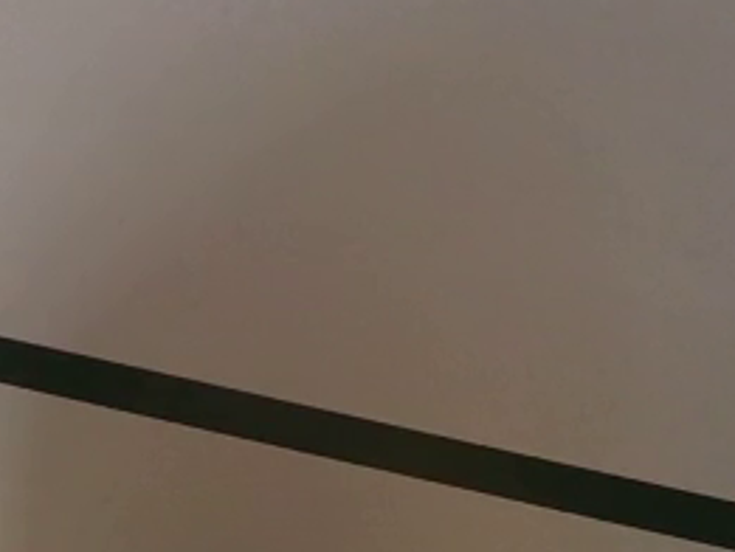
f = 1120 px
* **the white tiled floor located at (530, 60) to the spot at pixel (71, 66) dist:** 36 millimeters
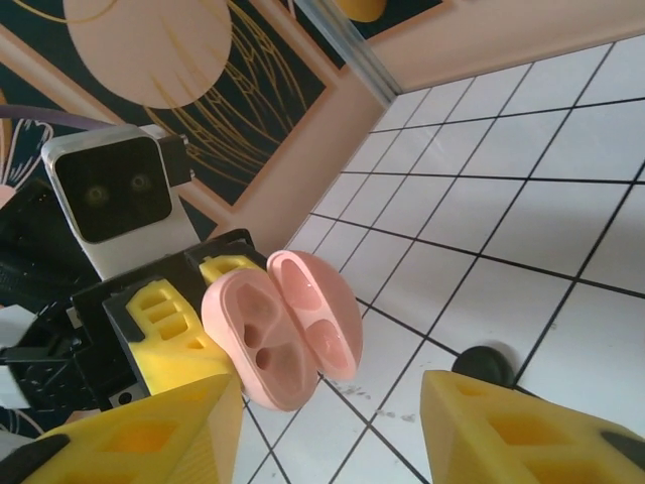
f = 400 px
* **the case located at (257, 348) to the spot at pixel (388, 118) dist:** 713 millimeters
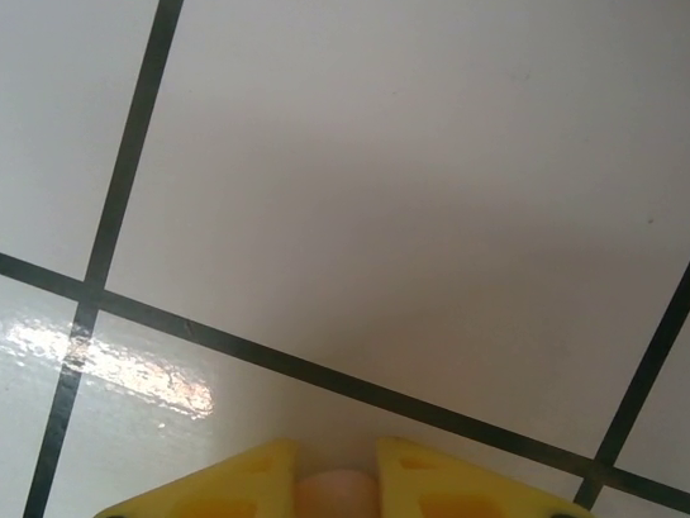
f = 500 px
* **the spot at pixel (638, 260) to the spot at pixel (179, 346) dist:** 83 millimeters
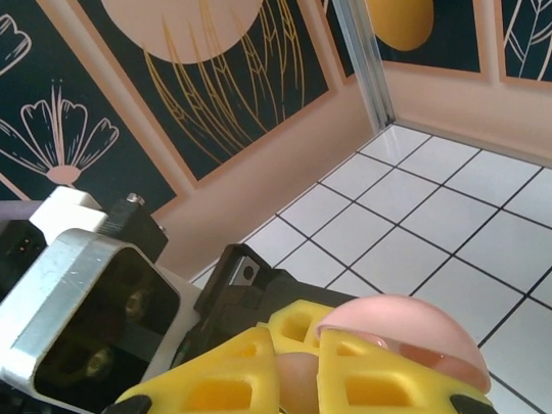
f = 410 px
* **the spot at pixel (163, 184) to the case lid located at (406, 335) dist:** 625 millimeters
